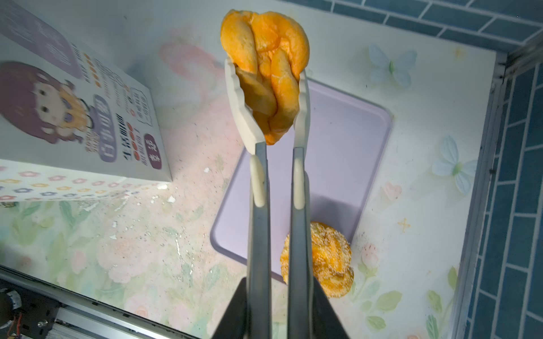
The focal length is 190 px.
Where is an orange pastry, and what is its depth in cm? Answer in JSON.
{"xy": [264, 43], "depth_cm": 13.0}
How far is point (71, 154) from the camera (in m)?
0.224
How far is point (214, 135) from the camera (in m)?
0.420
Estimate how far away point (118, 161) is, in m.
0.286
